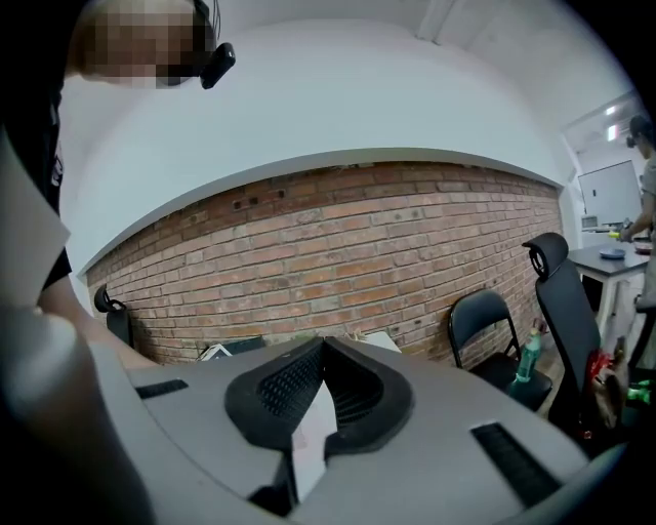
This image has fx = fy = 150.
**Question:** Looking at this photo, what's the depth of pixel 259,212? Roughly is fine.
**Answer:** 61 cm

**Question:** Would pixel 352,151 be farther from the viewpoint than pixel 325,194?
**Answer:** nope

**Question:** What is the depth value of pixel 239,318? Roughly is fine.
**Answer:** 61 cm

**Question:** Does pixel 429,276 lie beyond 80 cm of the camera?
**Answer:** nope

